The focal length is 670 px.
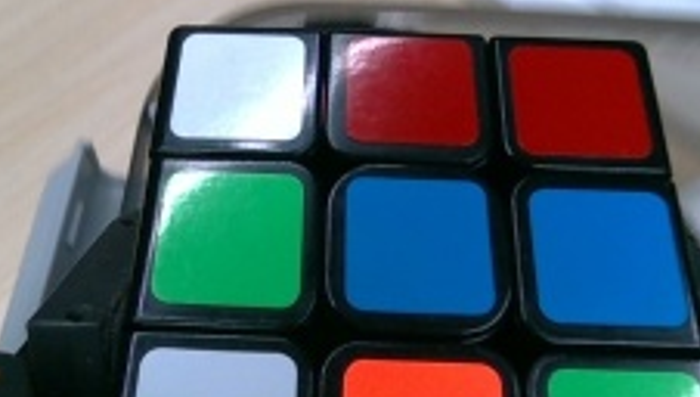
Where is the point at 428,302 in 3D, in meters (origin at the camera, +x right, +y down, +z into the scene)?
(0.008, 0.011, 0.073)

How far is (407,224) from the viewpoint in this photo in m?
0.08

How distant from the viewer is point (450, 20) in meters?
0.15

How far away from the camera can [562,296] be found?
0.244 ft

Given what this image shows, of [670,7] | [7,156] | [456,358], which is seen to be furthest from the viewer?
[670,7]

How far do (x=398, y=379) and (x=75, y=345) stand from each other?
0.03m

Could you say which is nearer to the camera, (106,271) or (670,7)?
(106,271)

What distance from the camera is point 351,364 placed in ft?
0.23

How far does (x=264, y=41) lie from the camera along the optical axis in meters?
0.09

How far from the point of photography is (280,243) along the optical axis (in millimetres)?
76

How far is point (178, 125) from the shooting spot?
8.2 cm

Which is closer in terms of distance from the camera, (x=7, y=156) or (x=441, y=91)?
(x=441, y=91)

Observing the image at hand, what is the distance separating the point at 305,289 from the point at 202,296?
0.44 inches

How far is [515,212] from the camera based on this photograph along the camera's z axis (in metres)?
0.08

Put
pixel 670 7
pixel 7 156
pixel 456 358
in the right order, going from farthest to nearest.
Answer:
1. pixel 670 7
2. pixel 7 156
3. pixel 456 358

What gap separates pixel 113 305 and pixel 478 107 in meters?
0.05

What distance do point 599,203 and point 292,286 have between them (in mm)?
37

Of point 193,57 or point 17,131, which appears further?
point 17,131

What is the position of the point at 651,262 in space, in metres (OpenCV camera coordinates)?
(0.034, 0.007, 0.077)

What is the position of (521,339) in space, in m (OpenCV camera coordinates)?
(0.019, 0.015, 0.074)

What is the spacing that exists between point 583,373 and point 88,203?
0.12 meters

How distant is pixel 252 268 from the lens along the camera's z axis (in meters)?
0.07
